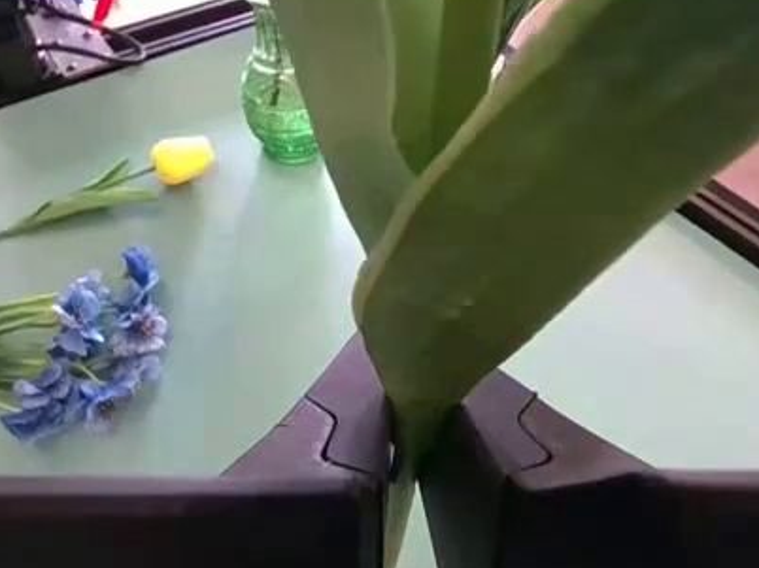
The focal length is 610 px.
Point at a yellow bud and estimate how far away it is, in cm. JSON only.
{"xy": [180, 155], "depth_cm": 46.4}
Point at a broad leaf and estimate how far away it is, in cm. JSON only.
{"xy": [735, 8], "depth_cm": 4.8}
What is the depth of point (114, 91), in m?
0.564
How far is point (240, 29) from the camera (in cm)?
63.5
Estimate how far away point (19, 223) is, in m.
0.449
